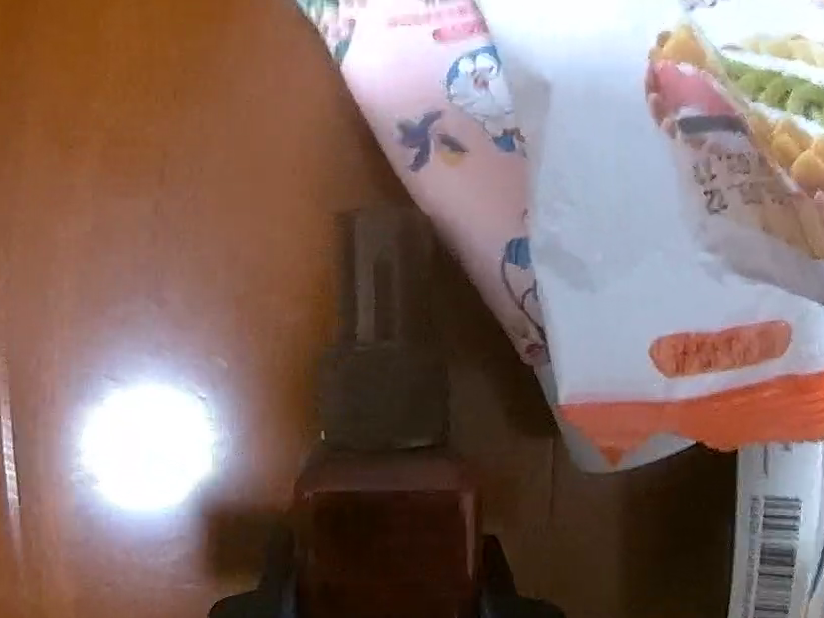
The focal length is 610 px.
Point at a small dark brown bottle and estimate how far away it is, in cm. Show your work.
Position in the image: (385, 505)
Edge pixels: (294, 501), (475, 495)
Apparent span = √((475 − 294)² + (501 − 495)²) = 181 px
Actual span ≈ 3.1 cm
Distance from the camera = focal length × actual span / apparent span = 610 × 3.1 / 181 = 10.4 cm
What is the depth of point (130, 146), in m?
0.122
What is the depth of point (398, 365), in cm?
11.4
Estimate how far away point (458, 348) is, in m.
0.131
